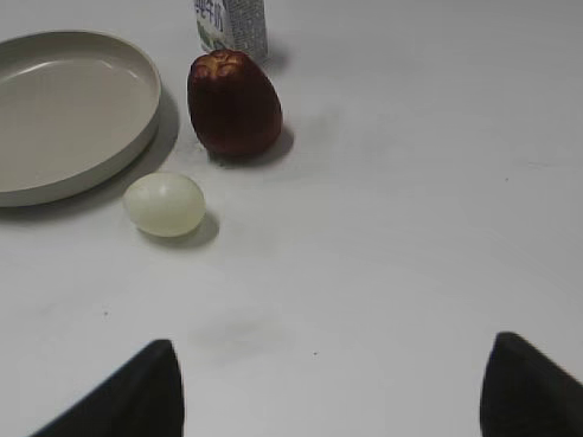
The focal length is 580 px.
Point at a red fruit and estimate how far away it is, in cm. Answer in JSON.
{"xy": [235, 102], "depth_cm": 40.8}
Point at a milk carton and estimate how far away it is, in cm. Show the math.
Pixel: (232, 25)
Endpoints: (198, 31), (266, 31)
Size in the image = 266 - 198 = 68 px
True size: about 6.1 cm
Depth = focal length * true size / size in the image = 580 * 6.1 / 68 = 52.0 cm
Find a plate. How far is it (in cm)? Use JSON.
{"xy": [43, 111], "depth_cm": 48.3}
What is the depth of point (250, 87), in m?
0.408
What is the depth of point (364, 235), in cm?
40.9
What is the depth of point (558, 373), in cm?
10.1
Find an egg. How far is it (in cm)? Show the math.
Pixel: (164, 204)
Endpoints: (122, 204), (205, 204)
Size in the image = 205 - 122 = 83 px
True size: about 5.3 cm
Depth = focal length * true size / size in the image = 580 * 5.3 / 83 = 37.0 cm
